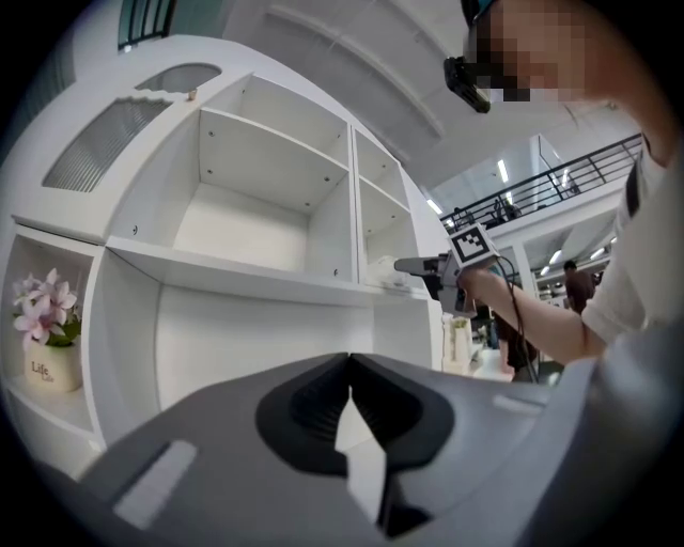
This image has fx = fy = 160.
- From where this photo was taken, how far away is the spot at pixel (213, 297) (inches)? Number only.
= 13.1
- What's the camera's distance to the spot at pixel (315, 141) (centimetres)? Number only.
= 55.5
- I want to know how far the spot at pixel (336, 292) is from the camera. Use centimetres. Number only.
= 31.4
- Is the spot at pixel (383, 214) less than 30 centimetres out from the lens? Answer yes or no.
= No
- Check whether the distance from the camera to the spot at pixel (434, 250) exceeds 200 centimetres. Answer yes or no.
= No
